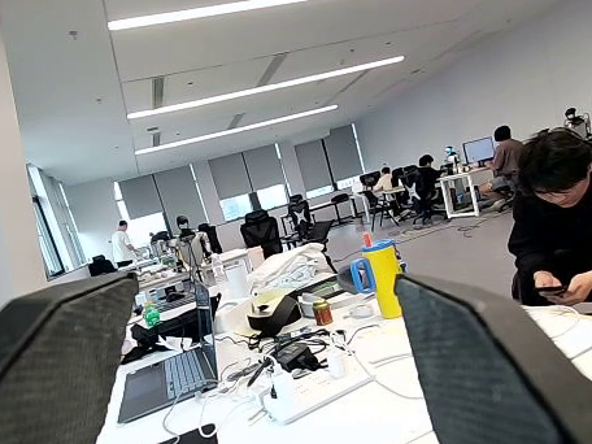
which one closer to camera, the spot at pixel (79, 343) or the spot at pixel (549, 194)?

The spot at pixel (79, 343)

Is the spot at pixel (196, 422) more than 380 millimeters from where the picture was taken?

Yes

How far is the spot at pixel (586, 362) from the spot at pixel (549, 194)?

About 673 millimeters

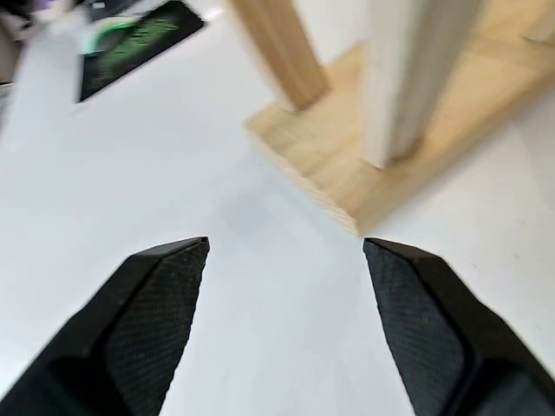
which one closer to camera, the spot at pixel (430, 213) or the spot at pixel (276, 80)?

The spot at pixel (430, 213)

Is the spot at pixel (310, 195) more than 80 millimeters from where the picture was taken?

Yes

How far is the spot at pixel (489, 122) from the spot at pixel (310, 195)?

About 116 millimeters

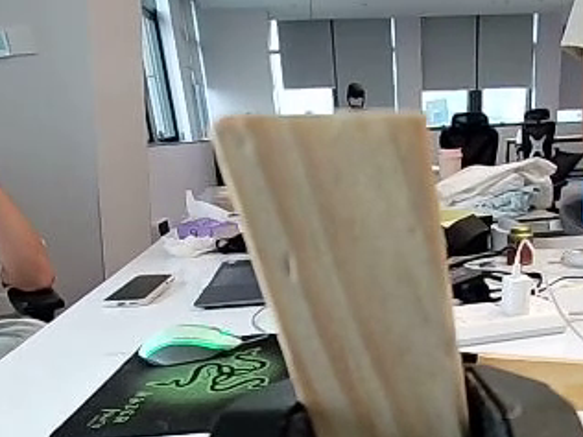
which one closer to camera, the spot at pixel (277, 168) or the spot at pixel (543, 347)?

The spot at pixel (277, 168)

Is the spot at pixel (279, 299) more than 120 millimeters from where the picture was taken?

No

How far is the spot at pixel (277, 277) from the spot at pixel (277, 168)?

About 14 millimeters

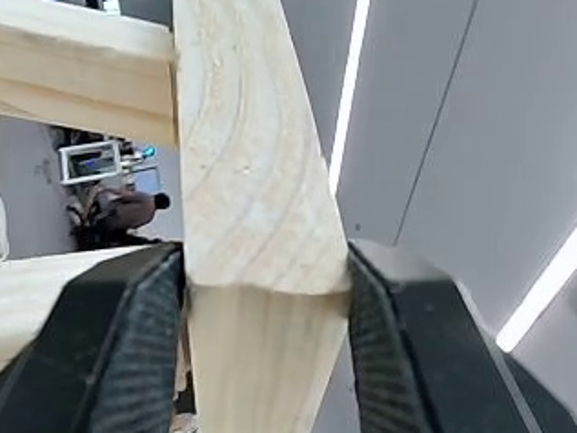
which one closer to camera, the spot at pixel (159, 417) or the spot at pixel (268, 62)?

The spot at pixel (159, 417)

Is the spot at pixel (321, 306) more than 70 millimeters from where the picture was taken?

Yes

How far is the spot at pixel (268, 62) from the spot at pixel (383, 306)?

About 73 millimeters

